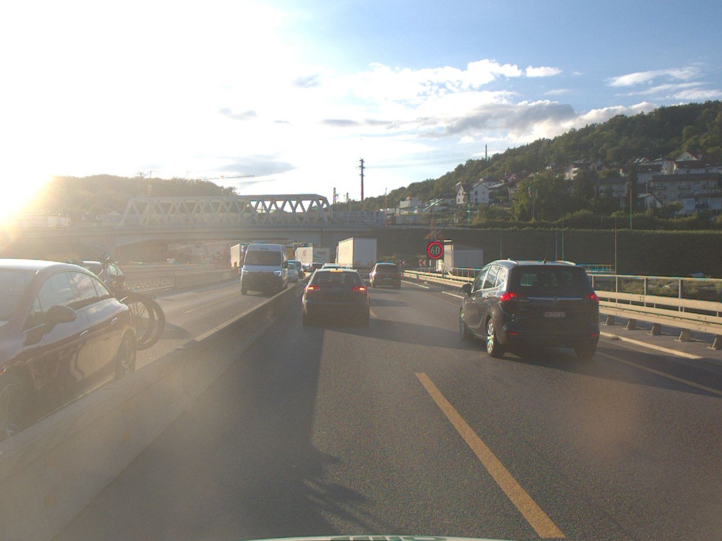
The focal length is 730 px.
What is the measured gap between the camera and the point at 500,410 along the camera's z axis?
7.84 meters

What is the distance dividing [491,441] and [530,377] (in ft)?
13.3

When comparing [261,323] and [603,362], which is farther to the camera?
[261,323]

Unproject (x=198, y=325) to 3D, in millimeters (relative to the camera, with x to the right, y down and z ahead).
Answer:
(-4049, 1301, 18083)

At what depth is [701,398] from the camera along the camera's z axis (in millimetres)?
8831

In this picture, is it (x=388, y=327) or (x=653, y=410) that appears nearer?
(x=653, y=410)

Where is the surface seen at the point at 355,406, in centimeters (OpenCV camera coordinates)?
(-6, 143, 799)

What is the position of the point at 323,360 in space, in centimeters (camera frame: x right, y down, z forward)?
(-62, 142, 1196)

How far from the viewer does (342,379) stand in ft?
32.5

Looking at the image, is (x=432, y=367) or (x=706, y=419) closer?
(x=706, y=419)

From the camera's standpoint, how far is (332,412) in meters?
7.67

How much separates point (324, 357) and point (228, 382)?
3.03 meters

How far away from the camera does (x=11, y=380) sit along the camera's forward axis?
5.53 meters

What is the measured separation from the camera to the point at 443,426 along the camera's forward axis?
275 inches

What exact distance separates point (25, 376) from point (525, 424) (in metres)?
4.57

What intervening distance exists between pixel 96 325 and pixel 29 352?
56.4 inches

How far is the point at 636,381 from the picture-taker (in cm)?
1019

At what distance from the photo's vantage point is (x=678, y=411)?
26.0ft

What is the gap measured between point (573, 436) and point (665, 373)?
474 centimetres

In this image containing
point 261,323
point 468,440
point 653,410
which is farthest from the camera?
point 261,323

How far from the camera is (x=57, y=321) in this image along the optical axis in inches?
256

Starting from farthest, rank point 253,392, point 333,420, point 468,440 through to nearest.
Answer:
point 253,392
point 333,420
point 468,440

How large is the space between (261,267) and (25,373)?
101 ft
